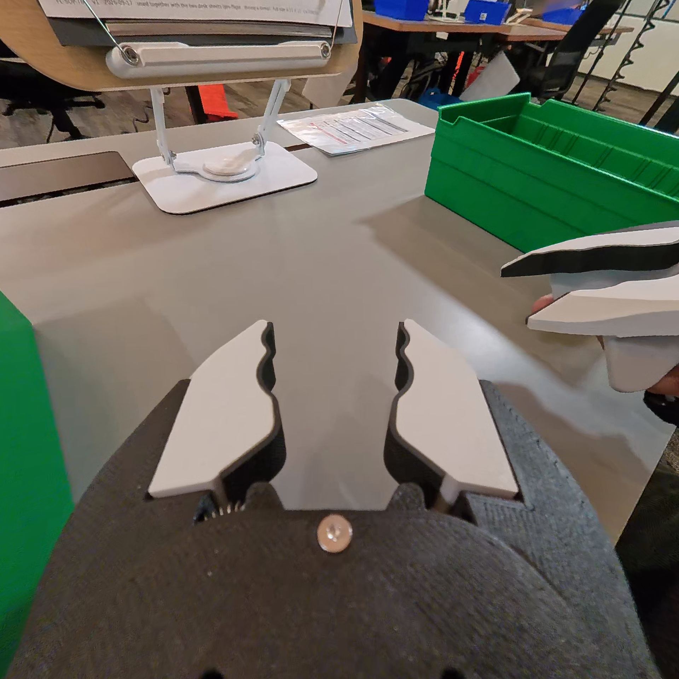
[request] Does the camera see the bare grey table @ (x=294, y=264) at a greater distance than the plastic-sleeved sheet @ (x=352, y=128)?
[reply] No.
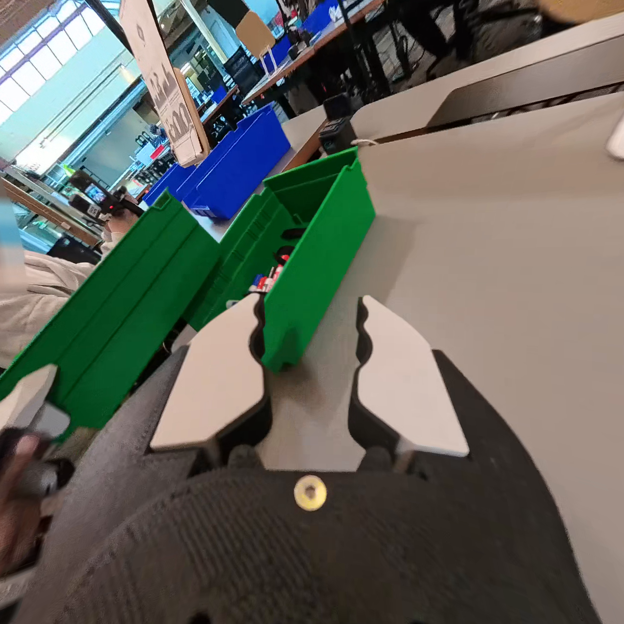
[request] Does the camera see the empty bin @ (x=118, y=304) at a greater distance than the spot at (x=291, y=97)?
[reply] No.
